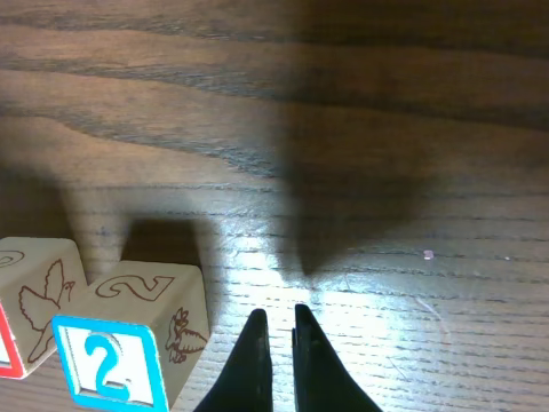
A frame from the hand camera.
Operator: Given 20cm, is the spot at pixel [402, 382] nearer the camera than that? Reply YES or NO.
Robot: YES
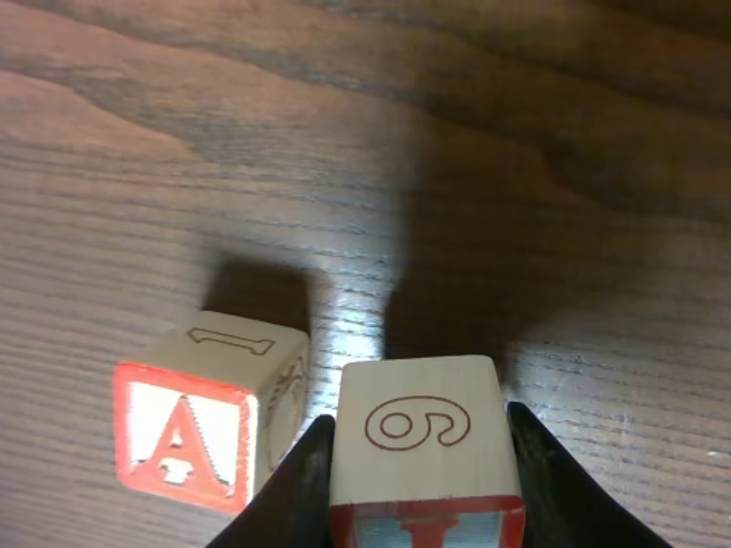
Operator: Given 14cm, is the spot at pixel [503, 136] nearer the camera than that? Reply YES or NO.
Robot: YES
